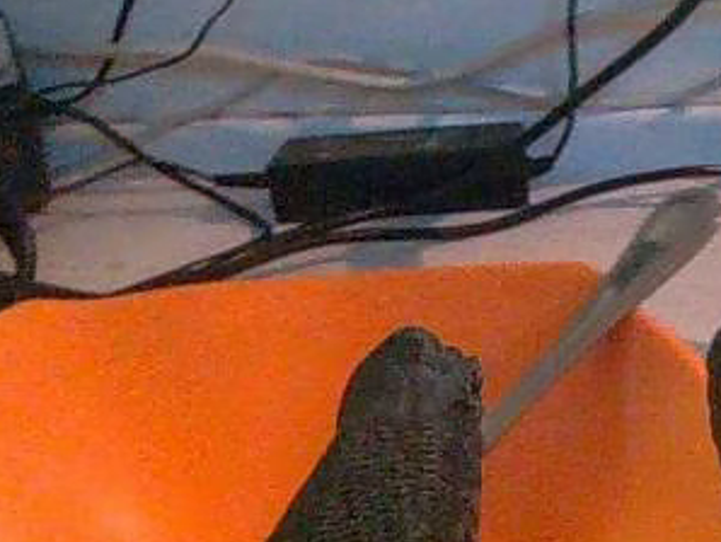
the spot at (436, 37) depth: 50.5 centimeters
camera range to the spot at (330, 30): 51.9 centimeters
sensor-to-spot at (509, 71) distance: 49.9 centimeters
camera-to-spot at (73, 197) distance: 56.0 centimeters
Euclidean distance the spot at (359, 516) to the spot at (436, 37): 45.7 centimeters
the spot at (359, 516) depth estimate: 7.1 centimeters
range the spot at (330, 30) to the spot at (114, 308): 28.5 centimeters
